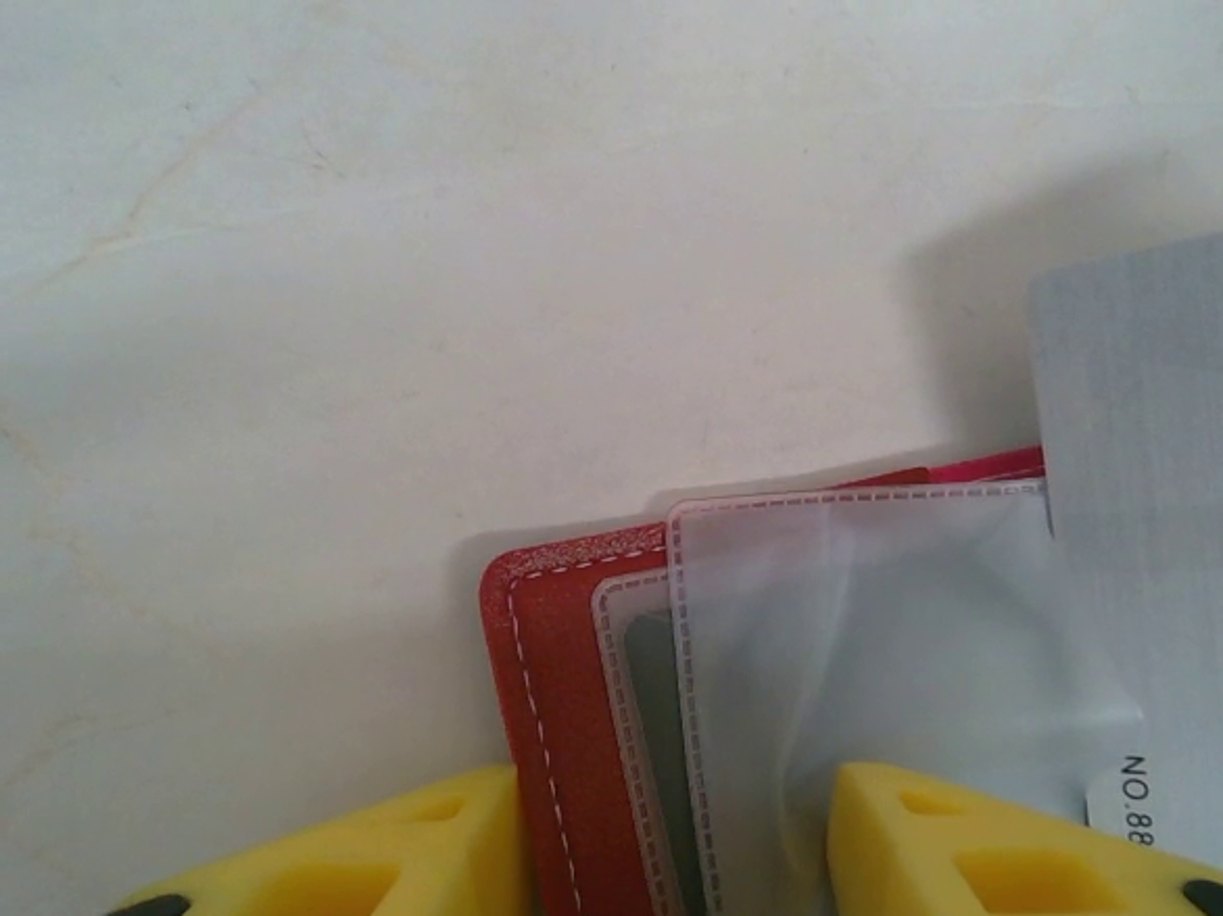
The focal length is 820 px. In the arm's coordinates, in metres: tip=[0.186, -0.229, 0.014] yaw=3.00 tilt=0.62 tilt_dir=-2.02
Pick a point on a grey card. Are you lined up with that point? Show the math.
Grey card: pixel (1190, 524)
Spot straight below the gripper: (682, 804)
Error right in the image ≈ 0.053 m
Error up in the image ≈ 0.031 m
Image right, in the arm's axes = (cos(yaw), sin(yaw)) = (cos(3.00), sin(3.00)) = (-0.990, 0.141)
Image up, in the arm's axes = (-sin(yaw), cos(yaw)) = (-0.141, -0.990)
Move = error right × image right + error up × image up = 0.053 × (-0.990, 0.141) + 0.031 × (-0.141, -0.990) = (-0.057, -0.023) m
New position = tip + move = (0.186, -0.229) + (-0.057, -0.023) = (0.129, -0.252) m
Length of the move = √((-0.057)² + (-0.023)²) = 0.061 m
Lined up (within 0.02 m)? 0.061 ≥ 0.02, so no
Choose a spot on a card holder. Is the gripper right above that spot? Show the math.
Card holder: pixel (568, 754)
Spot straight below the gripper: (682, 804)
Error right in the image ≈ -0.013 m
Error up in the image ≈ 0.007 m
Image right, in the arm's axes = (cos(yaw), sin(yaw)) = (cos(3.00), sin(3.00)) = (-0.990, 0.141)
Image up, in the arm's axes = (-sin(yaw), cos(yaw)) = (-0.141, -0.990)
Move = error right × image right + error up × image up = -0.013 × (-0.990, 0.141) + 0.007 × (-0.141, -0.990) = (0.012, -0.009) m
New position = tip + move = (0.186, -0.229) + (0.012, -0.009) = (0.198, -0.238) m
Length of the move = √(0.012² + (-0.009)²) = 0.015 m
Lined up (within 0.02 m)? 0.015 < 0.02, so yes
